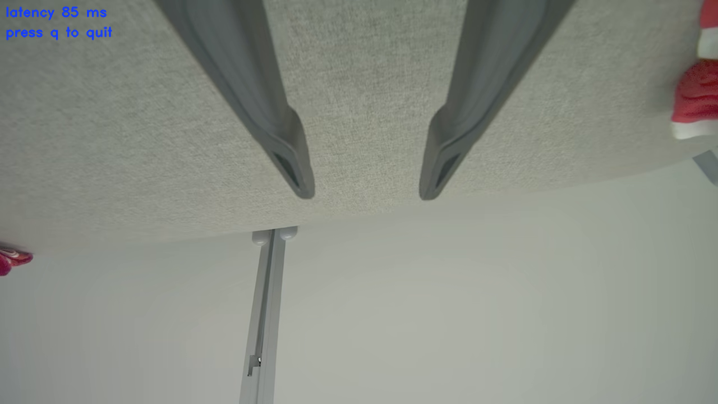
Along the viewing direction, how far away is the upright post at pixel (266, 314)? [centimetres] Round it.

Close to 54 centimetres.

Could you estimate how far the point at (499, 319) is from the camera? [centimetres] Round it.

Looks like 47 centimetres.

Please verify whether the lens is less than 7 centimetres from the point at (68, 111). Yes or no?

no

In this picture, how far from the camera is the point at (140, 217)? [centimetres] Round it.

It's about 26 centimetres away.

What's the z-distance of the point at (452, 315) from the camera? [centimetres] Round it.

That's 49 centimetres.

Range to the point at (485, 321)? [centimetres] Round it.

Close to 48 centimetres.

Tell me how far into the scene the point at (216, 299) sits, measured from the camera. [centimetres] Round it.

About 57 centimetres from the camera.

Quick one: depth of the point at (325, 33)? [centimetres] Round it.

Somewhere near 12 centimetres.

